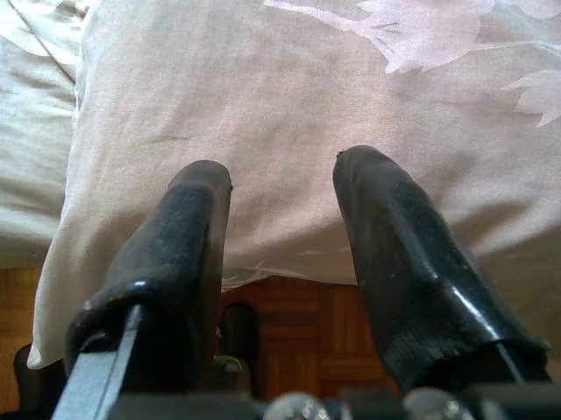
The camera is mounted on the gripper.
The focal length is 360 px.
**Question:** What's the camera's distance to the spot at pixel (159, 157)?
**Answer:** approx. 0.159 m

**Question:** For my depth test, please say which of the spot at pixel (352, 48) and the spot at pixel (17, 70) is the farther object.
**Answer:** the spot at pixel (17, 70)

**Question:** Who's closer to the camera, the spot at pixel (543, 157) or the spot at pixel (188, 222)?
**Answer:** the spot at pixel (188, 222)

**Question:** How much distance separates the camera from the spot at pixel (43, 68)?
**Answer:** approx. 0.275 m

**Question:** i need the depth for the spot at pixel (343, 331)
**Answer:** approx. 0.753 m

